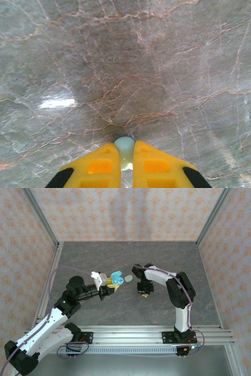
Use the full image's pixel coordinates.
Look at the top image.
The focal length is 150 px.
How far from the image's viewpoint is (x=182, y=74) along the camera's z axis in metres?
0.08

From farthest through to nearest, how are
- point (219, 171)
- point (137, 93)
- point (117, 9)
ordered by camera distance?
point (219, 171)
point (137, 93)
point (117, 9)

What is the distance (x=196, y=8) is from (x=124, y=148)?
0.08 m

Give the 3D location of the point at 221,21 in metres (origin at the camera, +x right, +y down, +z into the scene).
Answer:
(0.042, -0.032, 0.068)

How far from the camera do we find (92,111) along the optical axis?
86 mm

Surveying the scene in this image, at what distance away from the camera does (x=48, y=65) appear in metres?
0.07

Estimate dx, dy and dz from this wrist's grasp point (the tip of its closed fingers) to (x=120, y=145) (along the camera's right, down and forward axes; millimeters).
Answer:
(-4, -4, -3)

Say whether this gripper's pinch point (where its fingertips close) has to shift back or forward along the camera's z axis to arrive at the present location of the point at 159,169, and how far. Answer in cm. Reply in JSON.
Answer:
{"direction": "back", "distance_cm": 2.1}

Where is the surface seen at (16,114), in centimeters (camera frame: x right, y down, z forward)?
(-6.0, 1.2, 8.3)

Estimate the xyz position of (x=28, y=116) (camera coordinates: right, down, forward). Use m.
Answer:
(-0.054, 0.013, 0.084)

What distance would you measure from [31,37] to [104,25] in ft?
0.10

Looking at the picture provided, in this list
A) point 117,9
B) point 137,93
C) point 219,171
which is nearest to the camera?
point 117,9

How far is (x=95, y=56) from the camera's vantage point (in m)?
0.07

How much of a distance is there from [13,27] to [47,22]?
14 mm

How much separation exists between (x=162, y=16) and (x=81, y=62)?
41 millimetres

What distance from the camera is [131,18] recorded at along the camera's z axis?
64 mm

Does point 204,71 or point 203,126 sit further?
point 203,126

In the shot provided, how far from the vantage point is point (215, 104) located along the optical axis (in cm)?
9.1

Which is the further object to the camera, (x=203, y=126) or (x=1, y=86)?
(x=203, y=126)

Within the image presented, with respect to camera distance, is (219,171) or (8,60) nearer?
(8,60)

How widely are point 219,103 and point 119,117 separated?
0.197 feet

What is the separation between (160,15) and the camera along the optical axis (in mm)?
64

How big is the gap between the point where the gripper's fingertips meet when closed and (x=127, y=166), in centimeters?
1.1

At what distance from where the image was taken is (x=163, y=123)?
95 mm

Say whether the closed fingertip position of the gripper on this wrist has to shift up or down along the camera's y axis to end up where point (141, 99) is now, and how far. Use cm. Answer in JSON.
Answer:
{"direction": "up", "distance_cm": 3.2}

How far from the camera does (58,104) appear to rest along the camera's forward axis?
0.08 metres

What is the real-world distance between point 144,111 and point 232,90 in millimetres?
52
